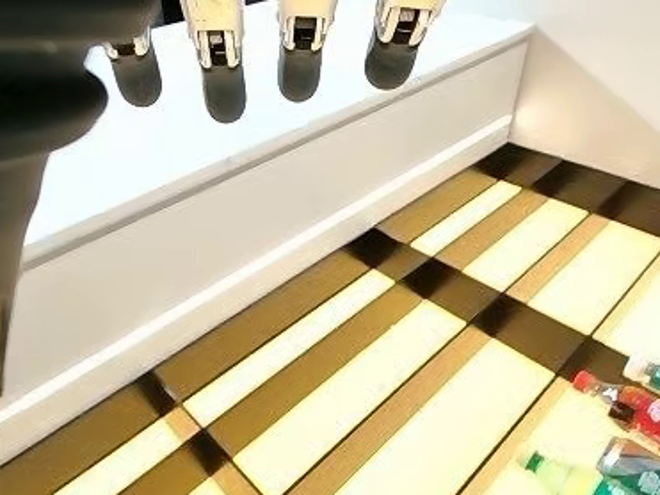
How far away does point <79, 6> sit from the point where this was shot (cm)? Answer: 6cm
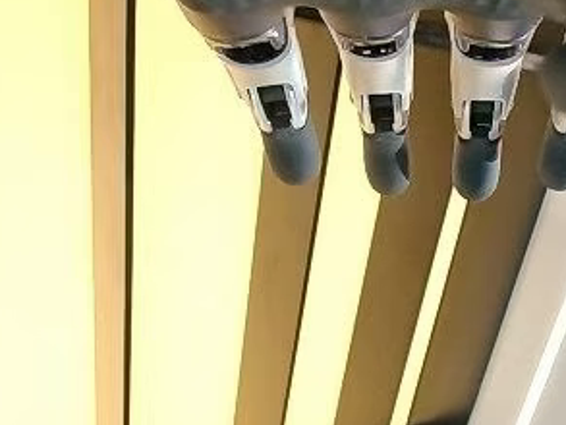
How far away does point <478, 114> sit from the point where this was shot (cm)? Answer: 17cm
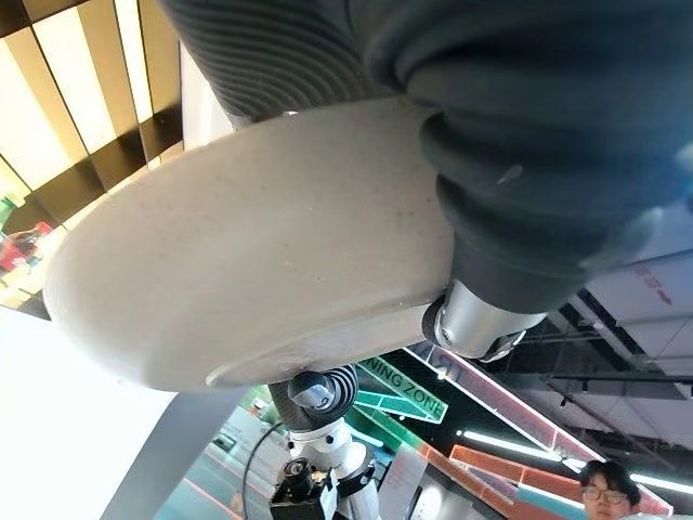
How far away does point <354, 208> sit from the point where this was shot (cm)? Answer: 9cm
